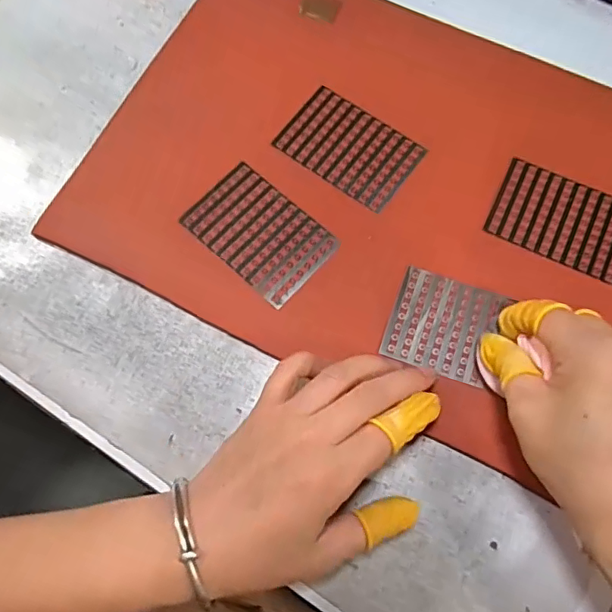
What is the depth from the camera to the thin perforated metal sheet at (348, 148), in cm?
33.7
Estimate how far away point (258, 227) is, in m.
0.318
